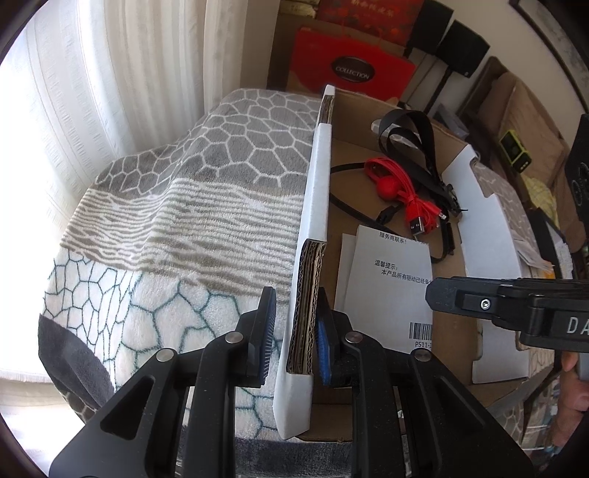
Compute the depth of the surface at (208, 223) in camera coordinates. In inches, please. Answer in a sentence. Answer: Looking through the camera, the surface at (208, 223) is about 6.4 inches away.
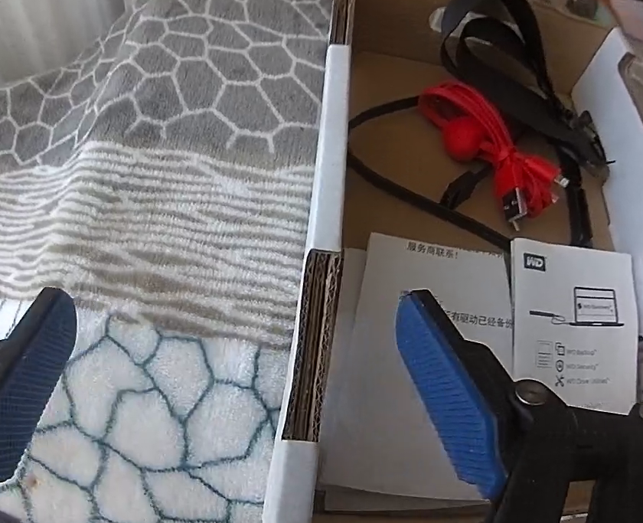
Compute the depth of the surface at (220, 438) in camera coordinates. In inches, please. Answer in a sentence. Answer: Looking through the camera, the surface at (220, 438) is about 6.6 inches away.
